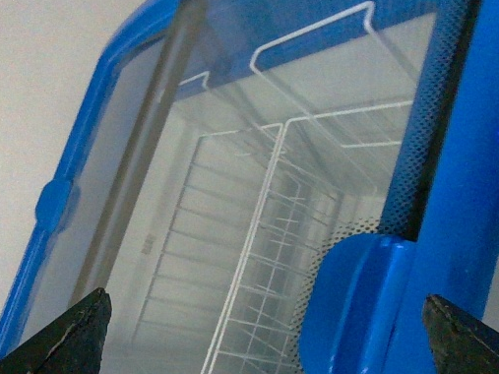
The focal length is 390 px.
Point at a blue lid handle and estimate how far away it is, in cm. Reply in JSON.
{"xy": [354, 326], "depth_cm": 16.2}
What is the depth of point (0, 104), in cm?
56.4
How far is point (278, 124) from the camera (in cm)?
49.7
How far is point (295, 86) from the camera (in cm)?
39.7
